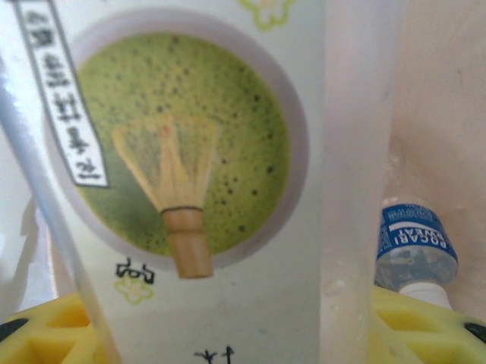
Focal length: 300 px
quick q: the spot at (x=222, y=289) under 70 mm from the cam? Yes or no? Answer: yes
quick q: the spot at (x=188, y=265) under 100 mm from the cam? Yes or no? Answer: yes
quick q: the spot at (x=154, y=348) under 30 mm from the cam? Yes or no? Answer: no
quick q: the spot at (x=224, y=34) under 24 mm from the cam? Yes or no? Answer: no
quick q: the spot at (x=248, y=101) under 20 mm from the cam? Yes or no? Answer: no
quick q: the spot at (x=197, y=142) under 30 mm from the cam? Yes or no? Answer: no
